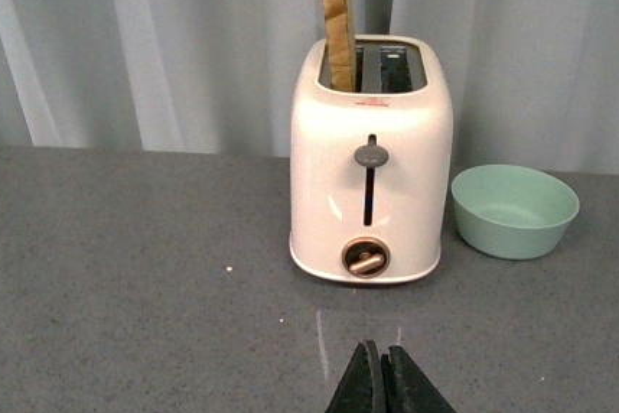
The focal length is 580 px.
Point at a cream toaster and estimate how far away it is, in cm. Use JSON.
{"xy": [371, 149], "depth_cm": 40.1}
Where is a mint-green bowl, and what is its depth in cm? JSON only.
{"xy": [515, 210], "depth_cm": 61.0}
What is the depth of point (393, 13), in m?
0.60
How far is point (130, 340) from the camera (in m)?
0.45
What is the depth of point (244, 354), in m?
0.44
